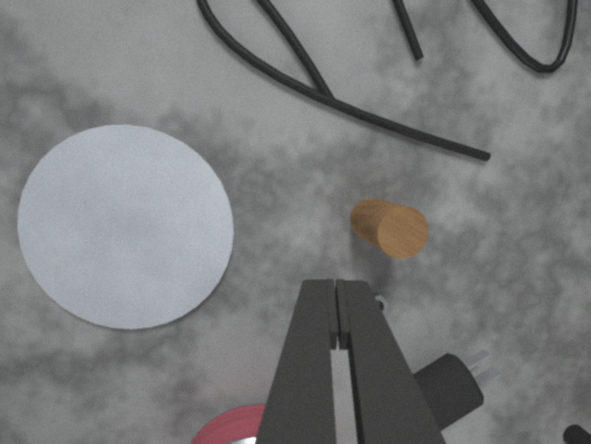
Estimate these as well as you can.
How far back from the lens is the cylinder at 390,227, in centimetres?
16.1
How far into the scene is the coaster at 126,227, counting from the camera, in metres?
0.190
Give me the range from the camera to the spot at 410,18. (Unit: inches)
7.7
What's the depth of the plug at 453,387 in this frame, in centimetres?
20.1
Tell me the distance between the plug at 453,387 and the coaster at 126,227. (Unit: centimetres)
19.2
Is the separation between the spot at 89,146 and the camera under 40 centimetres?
Yes
